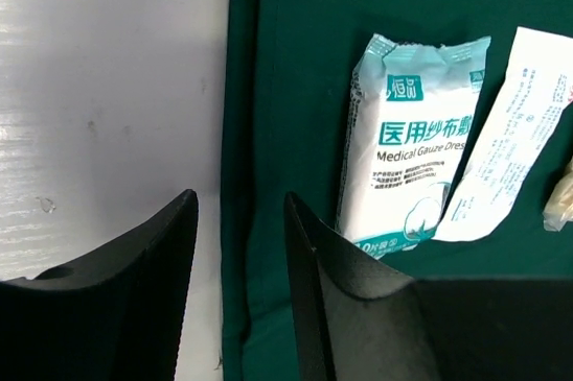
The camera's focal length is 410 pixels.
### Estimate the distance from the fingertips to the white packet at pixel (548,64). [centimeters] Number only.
15.9

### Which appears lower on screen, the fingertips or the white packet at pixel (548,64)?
the fingertips

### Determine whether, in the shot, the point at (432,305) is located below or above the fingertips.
below

